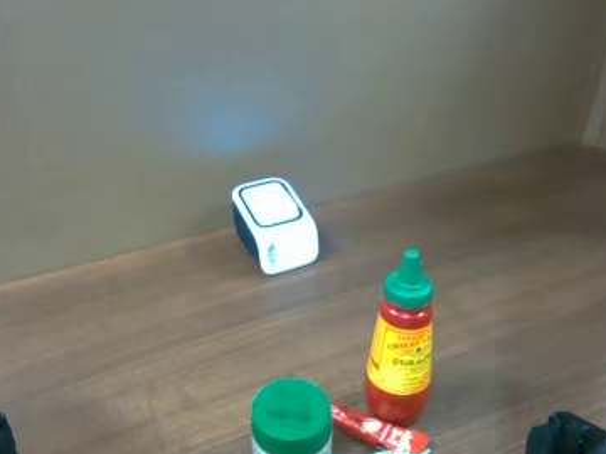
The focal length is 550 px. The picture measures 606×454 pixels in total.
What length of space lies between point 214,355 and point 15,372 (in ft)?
0.714

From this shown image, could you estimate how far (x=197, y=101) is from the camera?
74.3cm

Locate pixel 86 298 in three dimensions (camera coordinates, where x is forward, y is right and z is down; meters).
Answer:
(0.691, -0.280, 0.093)

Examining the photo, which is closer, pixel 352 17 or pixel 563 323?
pixel 563 323

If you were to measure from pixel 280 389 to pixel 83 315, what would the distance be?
335mm

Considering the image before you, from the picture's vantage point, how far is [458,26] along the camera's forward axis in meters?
0.885

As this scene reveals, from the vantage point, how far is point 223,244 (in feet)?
2.637

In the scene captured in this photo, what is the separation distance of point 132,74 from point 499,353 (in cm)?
55.0

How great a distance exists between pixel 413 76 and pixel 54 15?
53.3 centimetres

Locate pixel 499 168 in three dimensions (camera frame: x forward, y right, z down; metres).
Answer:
(1.025, 0.360, -0.106)

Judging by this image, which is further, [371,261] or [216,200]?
[216,200]

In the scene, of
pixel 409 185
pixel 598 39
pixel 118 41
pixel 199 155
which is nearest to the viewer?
pixel 118 41

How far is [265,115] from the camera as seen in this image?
2.618 feet

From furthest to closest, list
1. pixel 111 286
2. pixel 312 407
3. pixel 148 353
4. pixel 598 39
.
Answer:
pixel 598 39
pixel 111 286
pixel 148 353
pixel 312 407

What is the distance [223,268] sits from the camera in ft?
2.464

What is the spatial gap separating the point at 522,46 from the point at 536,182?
236 millimetres

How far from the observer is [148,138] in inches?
28.89

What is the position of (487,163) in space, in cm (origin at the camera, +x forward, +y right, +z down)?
(104.1, 34.3, -11.7)

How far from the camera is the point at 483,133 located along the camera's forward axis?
1017 millimetres

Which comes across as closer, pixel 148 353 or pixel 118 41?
pixel 148 353

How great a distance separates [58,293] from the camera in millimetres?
702

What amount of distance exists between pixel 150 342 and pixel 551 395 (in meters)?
0.432

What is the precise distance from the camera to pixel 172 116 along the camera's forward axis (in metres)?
0.735
